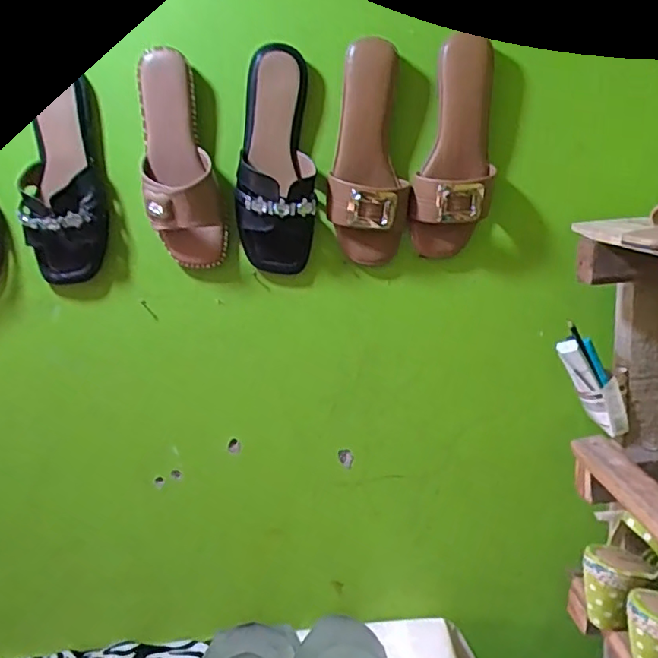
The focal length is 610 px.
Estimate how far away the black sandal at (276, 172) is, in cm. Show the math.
Edge pixels: (276, 43), (274, 274)
True size ≈ 26.9 cm
Size in pixels = √((276 - 274)² + (274 - 43)²) = 231 px
Depth = focal length × true size / size in pixels = 610 × 26.9 / 231 = 71.0 cm
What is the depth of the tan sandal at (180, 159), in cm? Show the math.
Edge pixels: (147, 50), (200, 269)
True size ≈ 25.9 cm
Size in pixels = √((200 - 147)² + (269 - 50)²) = 225 px
Depth = focal length × true size / size in pixels = 610 × 25.9 / 225 = 70.2 cm
